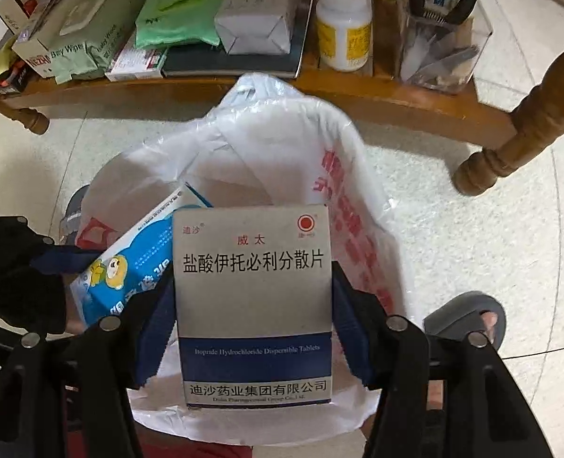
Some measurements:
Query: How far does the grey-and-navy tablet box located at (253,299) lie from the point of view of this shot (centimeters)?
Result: 10.6 cm
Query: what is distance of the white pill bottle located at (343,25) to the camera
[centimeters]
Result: 18.9 cm
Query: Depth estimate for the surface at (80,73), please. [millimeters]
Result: 260 mm
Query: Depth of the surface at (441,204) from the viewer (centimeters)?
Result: 38.6 cm
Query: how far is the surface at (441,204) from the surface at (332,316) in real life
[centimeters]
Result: 35.7 cm
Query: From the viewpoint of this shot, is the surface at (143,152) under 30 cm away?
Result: Yes
